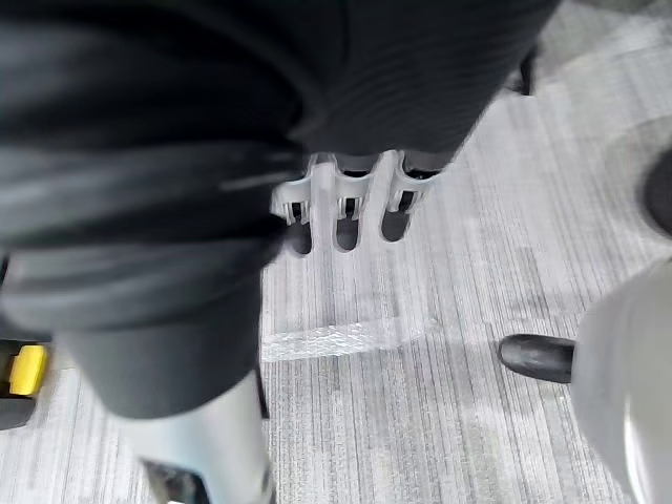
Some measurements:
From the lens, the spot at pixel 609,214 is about 54.2 cm away.
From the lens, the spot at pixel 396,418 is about 54.1 cm away.
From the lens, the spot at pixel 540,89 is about 65.5 cm away.
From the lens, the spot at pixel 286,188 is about 11.5 cm away.
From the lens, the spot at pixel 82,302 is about 4.1 cm away.
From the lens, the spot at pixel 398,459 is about 52.4 cm away.
